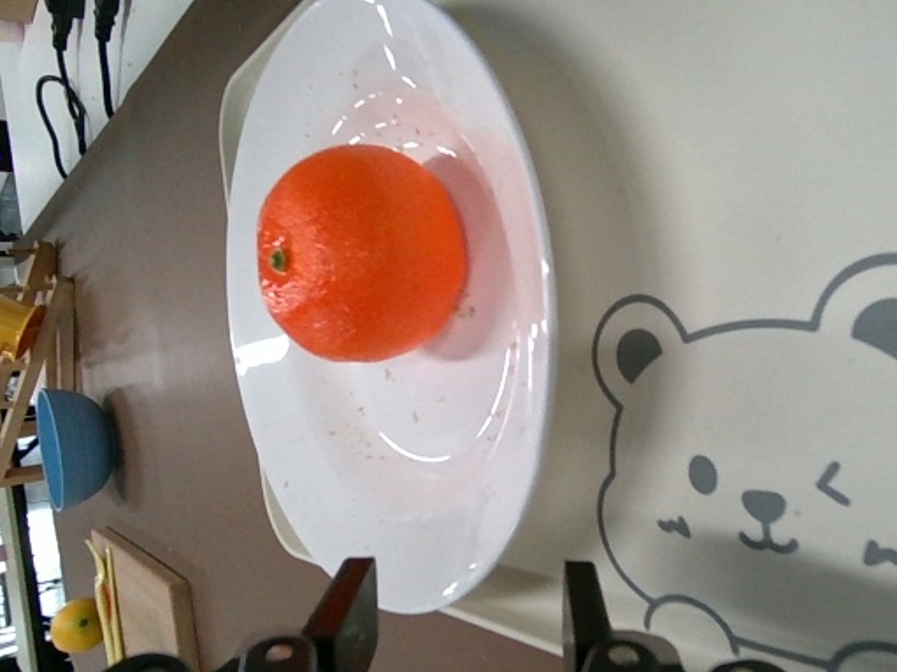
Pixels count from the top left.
> how much further does the gripper need to advance to be level with the tray seen at x=792, y=192
Give it in cm.
0.9 centimeters.
> how much further does the gripper need to advance to be level with the plate seen at x=387, y=506
Give it in cm.
11.6 centimeters.
> How far do you have to raise or lower the gripper, in its own frame, to point straight at the tray seen at x=792, y=192 (cm)?
9.8 centimeters up.
> In this picture, the plate seen at x=387, y=506 is left of the gripper or right?
Left.
> Align with the tray seen at x=792, y=192: left or right?
Right.
